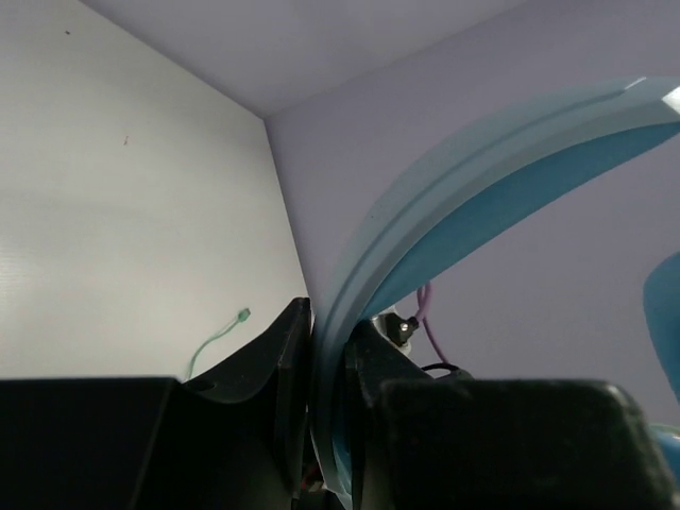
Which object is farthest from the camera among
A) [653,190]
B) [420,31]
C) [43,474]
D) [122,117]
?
[420,31]

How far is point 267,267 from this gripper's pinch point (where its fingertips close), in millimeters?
667

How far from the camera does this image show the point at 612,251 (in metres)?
0.74

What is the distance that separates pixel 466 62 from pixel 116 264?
755 mm

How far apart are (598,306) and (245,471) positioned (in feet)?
2.77

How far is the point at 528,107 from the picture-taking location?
9.0 cm

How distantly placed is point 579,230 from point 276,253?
1.912ft

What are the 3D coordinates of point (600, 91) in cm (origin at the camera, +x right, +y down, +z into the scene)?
(5.5, -3.6, 8.7)

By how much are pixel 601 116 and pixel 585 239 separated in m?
0.78

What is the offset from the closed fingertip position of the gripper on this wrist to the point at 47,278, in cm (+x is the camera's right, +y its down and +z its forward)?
(-27.7, 0.1, 24.4)

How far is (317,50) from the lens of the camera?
2.593 ft

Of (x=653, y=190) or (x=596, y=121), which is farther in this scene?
(x=653, y=190)

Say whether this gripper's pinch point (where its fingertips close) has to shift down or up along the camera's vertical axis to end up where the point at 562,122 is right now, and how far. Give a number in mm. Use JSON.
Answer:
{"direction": "up", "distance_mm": 45}

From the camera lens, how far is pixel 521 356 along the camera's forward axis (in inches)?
31.26

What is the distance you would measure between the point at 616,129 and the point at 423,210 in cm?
4.3

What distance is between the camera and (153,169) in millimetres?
578

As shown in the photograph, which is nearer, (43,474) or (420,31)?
(43,474)

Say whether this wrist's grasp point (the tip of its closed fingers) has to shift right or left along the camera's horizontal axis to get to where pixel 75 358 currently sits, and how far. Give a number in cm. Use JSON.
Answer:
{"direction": "left", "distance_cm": 25.1}

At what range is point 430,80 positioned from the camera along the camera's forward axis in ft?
2.85

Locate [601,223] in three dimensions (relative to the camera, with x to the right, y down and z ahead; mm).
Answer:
(470, -68, 748)

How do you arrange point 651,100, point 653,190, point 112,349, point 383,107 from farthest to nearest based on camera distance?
point 383,107
point 653,190
point 112,349
point 651,100

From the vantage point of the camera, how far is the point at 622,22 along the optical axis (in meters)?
0.75

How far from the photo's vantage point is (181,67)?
0.72 m

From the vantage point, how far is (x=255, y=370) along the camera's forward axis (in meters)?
0.08

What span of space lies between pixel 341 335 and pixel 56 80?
53.8 cm

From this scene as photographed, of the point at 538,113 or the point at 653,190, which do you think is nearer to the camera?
the point at 538,113

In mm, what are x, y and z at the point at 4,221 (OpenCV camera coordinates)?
(-306, -36, 372)
